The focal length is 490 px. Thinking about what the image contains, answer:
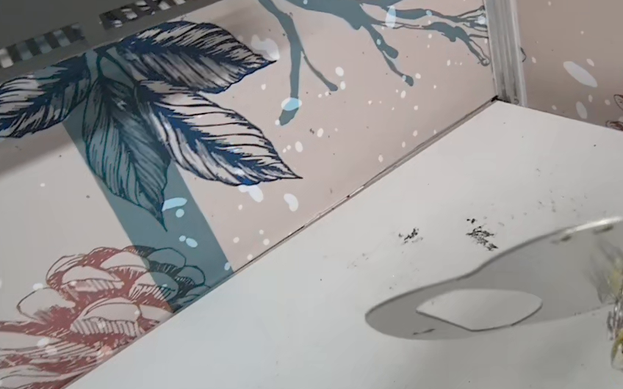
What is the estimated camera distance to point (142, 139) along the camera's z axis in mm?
633

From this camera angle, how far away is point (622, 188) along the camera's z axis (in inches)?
21.79

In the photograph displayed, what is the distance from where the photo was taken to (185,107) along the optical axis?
645 millimetres

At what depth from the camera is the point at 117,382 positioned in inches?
23.61

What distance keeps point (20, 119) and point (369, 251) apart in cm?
40.0

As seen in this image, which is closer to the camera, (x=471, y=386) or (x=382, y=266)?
(x=471, y=386)

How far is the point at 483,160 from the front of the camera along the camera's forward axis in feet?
2.319

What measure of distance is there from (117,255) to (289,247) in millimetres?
204

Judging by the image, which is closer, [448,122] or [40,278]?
[40,278]

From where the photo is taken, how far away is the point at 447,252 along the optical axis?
0.577 meters

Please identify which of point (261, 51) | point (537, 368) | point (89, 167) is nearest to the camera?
point (537, 368)

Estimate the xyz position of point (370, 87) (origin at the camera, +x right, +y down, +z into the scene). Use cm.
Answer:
(9.6, -15.6, 75.7)

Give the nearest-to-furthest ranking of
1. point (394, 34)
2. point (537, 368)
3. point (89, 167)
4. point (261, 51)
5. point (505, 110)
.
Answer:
point (537, 368) < point (89, 167) < point (261, 51) < point (394, 34) < point (505, 110)

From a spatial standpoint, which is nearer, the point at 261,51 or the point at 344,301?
the point at 344,301

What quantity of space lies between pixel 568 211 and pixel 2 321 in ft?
2.130

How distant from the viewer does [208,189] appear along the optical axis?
68.6 centimetres

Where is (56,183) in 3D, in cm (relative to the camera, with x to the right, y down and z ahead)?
(-27.1, -1.4, 60.3)

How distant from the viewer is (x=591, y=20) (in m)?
0.671

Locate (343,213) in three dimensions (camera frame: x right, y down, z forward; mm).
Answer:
(52, 24, 720)

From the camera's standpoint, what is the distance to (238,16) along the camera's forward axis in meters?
0.640

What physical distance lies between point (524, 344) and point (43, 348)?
0.535m

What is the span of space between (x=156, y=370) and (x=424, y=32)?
577mm

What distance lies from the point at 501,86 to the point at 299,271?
51.9cm
